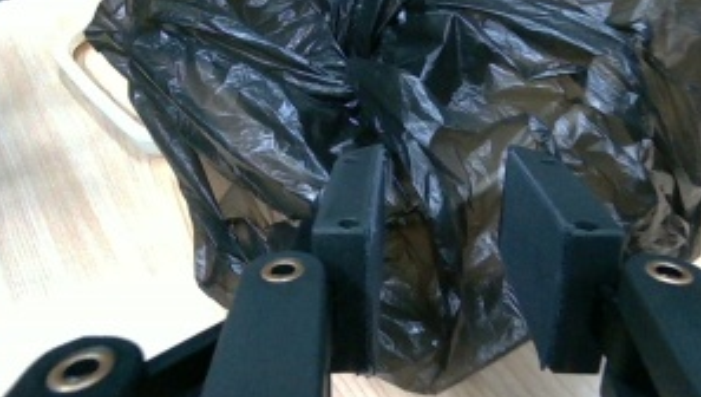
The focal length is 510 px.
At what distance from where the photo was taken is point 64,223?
311 mm

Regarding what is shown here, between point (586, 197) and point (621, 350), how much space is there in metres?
0.024

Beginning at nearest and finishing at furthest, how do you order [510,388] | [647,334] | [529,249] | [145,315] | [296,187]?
[647,334] → [529,249] → [296,187] → [510,388] → [145,315]

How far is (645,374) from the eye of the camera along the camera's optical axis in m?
0.065

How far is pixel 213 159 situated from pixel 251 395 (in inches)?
4.48

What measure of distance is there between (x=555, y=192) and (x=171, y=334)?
22.9 cm

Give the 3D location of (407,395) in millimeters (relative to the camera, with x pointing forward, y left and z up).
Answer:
(229, -26, -86)

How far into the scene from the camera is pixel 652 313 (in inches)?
2.37

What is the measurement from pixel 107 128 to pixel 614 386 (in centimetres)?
34.9

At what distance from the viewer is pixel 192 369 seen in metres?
0.071

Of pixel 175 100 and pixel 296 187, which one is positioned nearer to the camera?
pixel 296 187

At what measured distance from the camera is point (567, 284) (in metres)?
0.074

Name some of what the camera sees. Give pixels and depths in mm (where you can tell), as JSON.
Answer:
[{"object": "knot", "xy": [367, 86], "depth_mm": 141}, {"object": "bag", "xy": [553, 27]}]

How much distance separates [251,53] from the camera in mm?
162

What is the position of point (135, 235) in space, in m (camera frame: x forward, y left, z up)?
(0.300, 0.119, -0.020)

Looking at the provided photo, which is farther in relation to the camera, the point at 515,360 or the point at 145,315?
the point at 145,315

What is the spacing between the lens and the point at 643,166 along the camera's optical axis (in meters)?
0.139

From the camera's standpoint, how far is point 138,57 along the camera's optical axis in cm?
17.1
